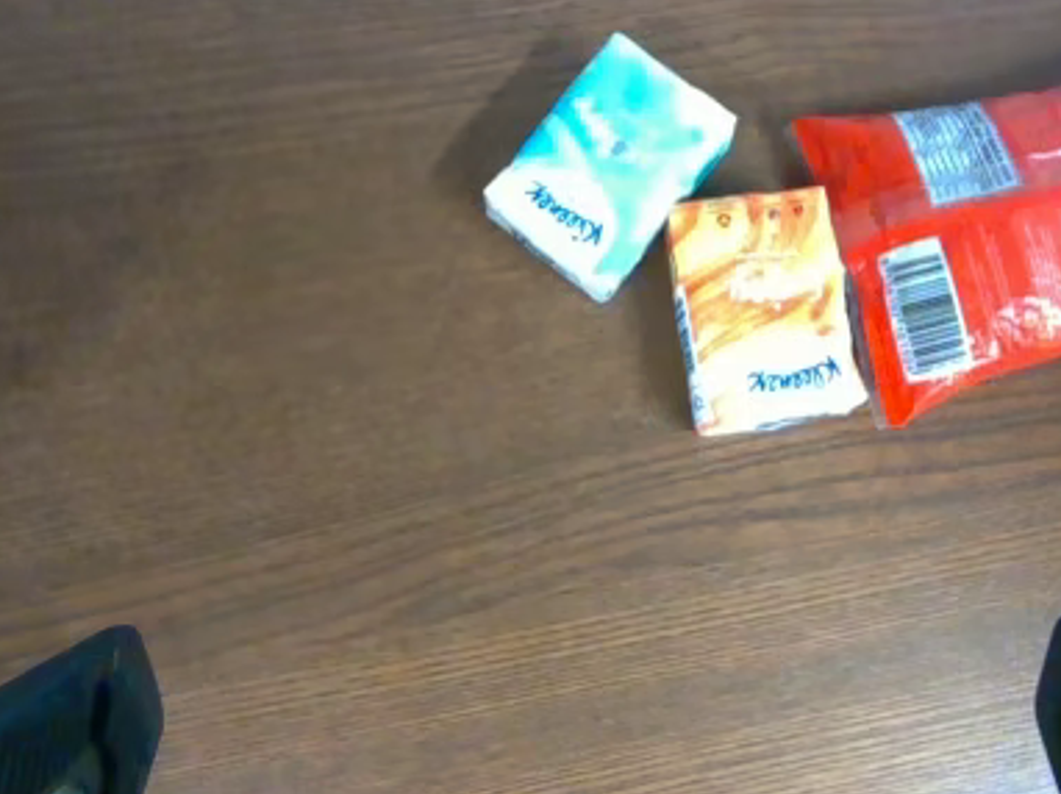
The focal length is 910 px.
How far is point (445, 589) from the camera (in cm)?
29.0
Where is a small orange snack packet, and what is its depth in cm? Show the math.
Pixel: (754, 242)
Edges: (744, 195), (782, 425)
Apparent size = √((782 - 744)² + (425 - 195)²) = 233 px
True size ≈ 7.6 cm
Depth = focal length × true size / apparent size = 910 × 7.6 / 233 = 29.7 cm
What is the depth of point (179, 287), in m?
0.306
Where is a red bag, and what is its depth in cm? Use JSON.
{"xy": [1037, 209], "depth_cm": 29.4}
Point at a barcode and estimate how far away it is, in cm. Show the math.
Pixel: (915, 267)
Edges: (909, 246), (941, 375)
Apparent size = √((941 - 909)² + (375 - 246)²) = 133 px
True size ≈ 4.3 cm
Depth = focal length × true size / apparent size = 910 × 4.3 / 133 = 29.4 cm
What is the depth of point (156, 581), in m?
0.284
